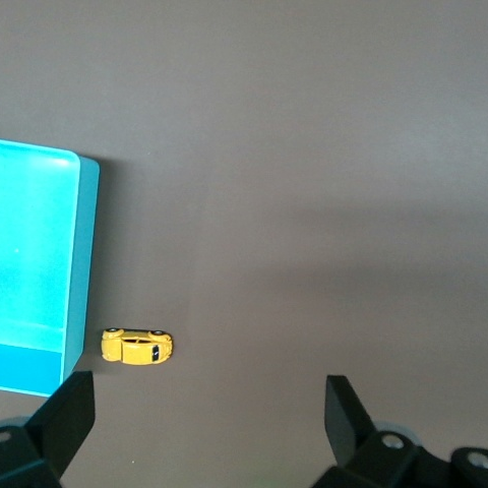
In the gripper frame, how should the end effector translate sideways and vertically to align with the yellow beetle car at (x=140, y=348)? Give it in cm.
12.8cm left / 12.0cm down.
